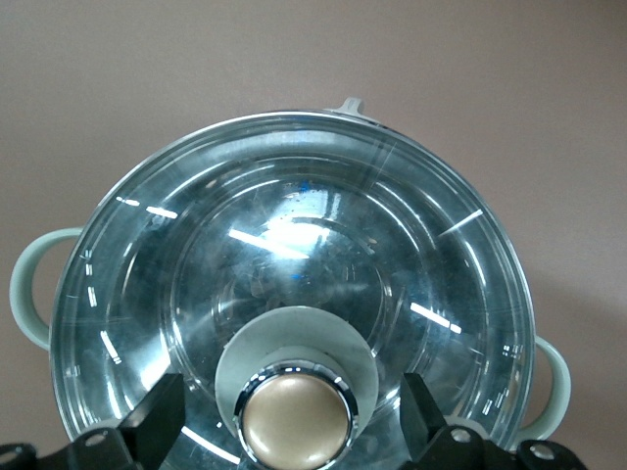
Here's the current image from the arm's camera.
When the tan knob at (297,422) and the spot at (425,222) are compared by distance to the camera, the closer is the tan knob at (297,422).
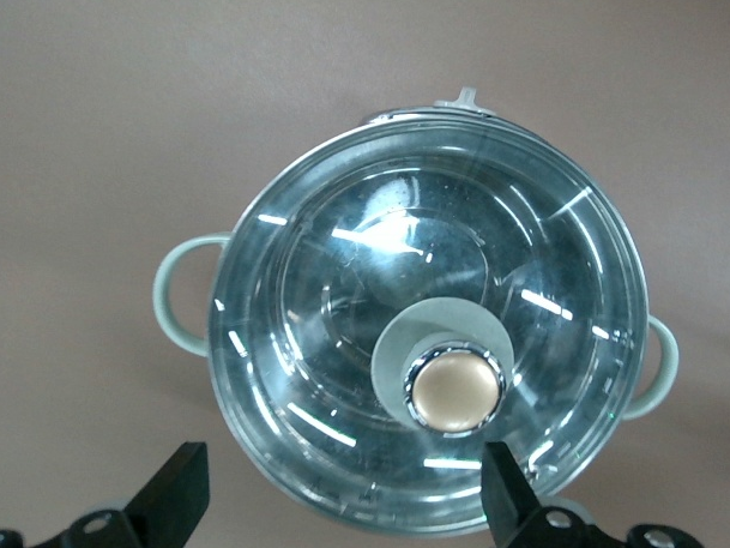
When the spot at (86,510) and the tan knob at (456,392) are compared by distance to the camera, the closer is the tan knob at (456,392).
